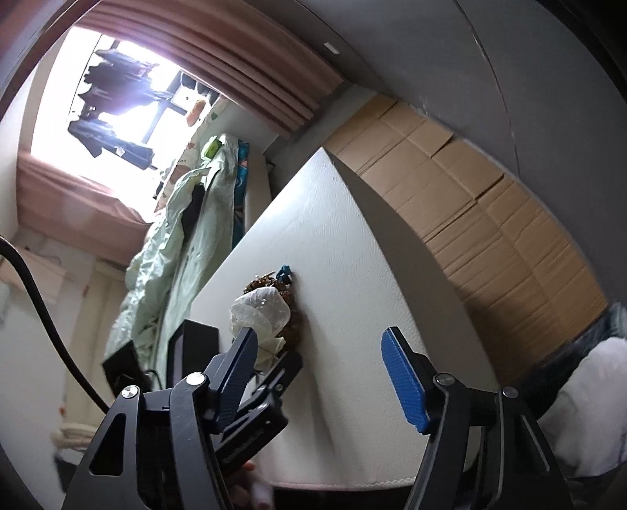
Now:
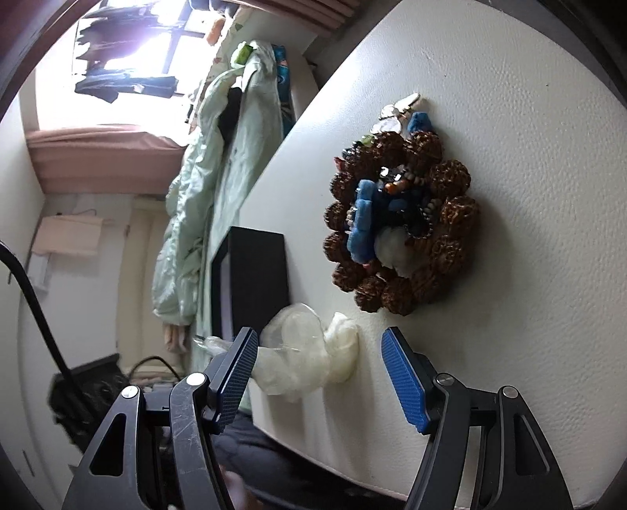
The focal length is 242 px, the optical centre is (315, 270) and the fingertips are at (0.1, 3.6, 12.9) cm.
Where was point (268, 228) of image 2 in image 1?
[210, 323]
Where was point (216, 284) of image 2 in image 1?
[174, 357]
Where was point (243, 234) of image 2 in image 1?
[194, 327]
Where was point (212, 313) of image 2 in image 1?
[167, 381]
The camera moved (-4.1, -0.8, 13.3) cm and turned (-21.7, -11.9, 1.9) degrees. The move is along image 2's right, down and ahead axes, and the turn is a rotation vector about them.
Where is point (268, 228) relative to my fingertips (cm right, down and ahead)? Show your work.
In image 1: (210, 323)
Lens distortion: small
With the camera's turn undone = (210, 323) rotated by (21.7, 11.9, -1.9) degrees = (267, 232)
Parallax in y = 232 − 228 = 4 px, too small to triangulate
Depth ≈ 28.1 cm
Right of the camera ≈ -5.7 cm
Down from the camera ≈ -5.0 cm
Offset = (right, down, depth) − fingertips = (-5.7, -5.0, 28.1) − (0.1, 3.6, 12.9) = (-5.8, -8.6, 15.2) cm
If I closed now, would that point be between the fingertips? no
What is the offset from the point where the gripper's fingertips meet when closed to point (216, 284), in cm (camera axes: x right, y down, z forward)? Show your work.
In image 1: (174, 357)
Lens distortion: too large to triangulate
Depth ≈ 28.9 cm
Right of the camera ≈ -12.6 cm
Down from the camera ≈ 1.7 cm
Offset = (right, down, depth) − fingertips = (-12.6, 1.7, 28.9) − (0.1, 3.6, 12.9) = (-12.7, -1.9, 16.0) cm
If I closed now, would that point be between the fingertips? no
